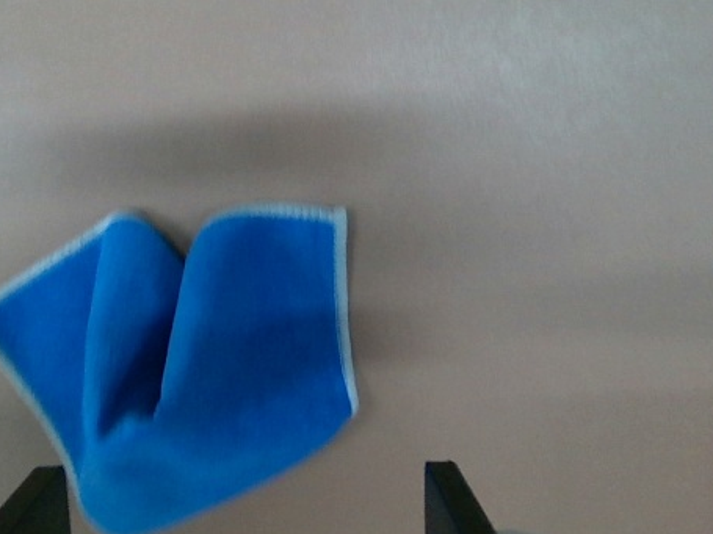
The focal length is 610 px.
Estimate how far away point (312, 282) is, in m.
0.288
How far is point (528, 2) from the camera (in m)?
0.253
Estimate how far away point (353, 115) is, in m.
0.274
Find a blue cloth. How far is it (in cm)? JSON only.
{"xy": [182, 381], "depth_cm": 24.8}
